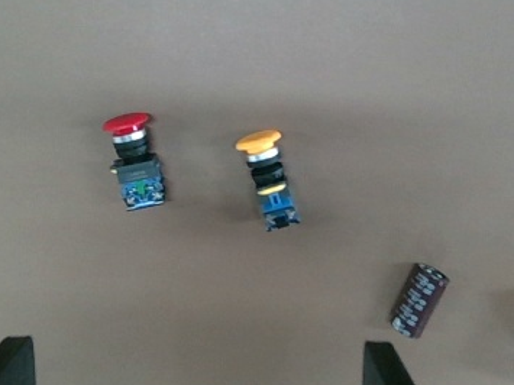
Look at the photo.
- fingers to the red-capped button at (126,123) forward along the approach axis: 30.4 centimeters
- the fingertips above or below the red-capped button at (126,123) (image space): below
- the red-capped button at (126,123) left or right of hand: left
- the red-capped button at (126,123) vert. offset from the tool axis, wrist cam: up: 4.8 centimeters
